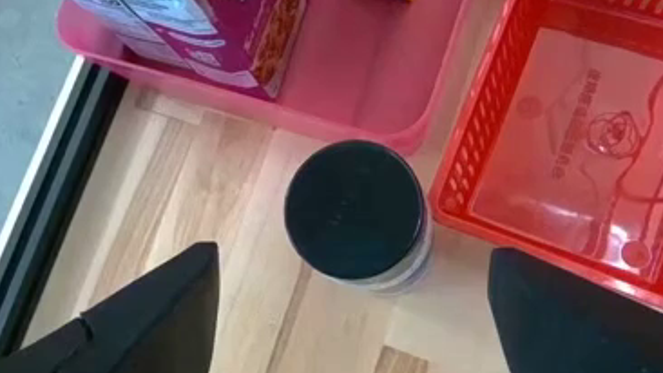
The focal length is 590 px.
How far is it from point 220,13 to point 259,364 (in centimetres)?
16.7

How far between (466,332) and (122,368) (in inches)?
9.15

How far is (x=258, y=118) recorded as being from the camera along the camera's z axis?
1.009 ft

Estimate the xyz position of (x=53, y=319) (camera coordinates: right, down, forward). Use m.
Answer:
(-0.151, 0.072, 0.311)

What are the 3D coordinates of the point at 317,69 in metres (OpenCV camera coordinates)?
(-0.008, -0.063, 0.316)

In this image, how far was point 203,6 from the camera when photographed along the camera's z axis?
220 mm

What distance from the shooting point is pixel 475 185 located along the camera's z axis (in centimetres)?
28.6

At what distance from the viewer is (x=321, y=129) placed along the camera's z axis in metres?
0.285

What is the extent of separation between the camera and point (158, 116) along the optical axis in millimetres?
327

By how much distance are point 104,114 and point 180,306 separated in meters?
0.274

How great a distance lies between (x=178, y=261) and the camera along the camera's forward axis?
0.097 meters

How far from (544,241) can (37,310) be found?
0.265 metres

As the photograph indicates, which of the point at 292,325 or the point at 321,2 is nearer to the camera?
the point at 292,325

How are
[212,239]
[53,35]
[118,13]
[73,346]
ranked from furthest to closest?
[53,35], [212,239], [118,13], [73,346]

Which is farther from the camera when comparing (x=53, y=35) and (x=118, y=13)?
(x=53, y=35)

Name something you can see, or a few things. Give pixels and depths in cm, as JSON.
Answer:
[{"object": "black-lidded jar", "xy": [355, 212], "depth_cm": 18.3}]

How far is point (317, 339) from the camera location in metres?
0.286

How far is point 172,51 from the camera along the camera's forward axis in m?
0.270
